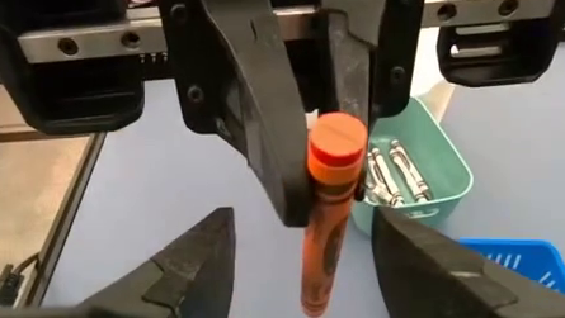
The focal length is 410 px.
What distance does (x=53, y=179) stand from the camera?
1637mm

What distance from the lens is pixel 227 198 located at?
16.94 inches

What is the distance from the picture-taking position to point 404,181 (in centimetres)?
42.6

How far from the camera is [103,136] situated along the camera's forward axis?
1.688 ft

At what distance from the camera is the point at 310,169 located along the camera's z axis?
0.254ft

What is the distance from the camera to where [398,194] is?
407 millimetres

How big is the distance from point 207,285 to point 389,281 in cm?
4.3

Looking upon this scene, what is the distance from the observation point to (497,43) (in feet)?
0.511

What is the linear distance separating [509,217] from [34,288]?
44.4 centimetres

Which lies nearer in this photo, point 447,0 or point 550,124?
point 447,0

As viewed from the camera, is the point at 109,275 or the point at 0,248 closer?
the point at 109,275

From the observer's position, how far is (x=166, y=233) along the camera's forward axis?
400mm

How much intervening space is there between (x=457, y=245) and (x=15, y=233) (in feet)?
5.589

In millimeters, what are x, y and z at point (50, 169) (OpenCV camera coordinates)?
(-974, 43, 1677)

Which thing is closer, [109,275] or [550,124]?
[109,275]

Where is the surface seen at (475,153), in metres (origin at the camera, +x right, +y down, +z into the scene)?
(0.212, -0.006, 0.462)

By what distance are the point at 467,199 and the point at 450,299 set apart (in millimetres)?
379
